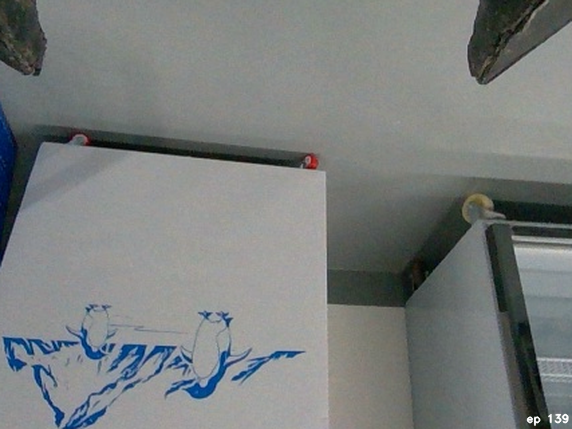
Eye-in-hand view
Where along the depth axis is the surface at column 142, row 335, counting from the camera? 77.2 centimeters
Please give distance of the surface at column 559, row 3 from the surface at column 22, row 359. 79.9 centimeters
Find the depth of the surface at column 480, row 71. 9.2 centimeters
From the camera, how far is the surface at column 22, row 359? 73.4 centimeters
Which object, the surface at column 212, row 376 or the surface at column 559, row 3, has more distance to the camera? The surface at column 212, row 376
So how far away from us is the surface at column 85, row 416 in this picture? 71.5 centimeters
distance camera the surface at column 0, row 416 70.1 centimeters
